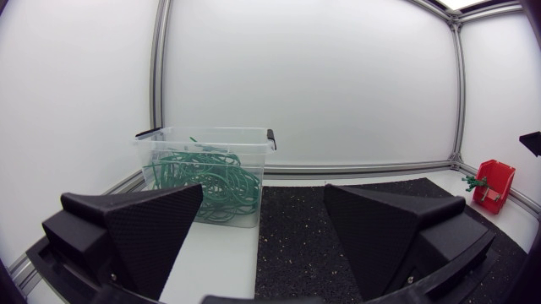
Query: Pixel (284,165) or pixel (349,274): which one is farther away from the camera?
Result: pixel (284,165)
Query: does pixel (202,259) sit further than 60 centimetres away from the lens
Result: no
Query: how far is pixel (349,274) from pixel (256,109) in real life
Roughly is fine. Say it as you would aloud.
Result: fifty-two centimetres
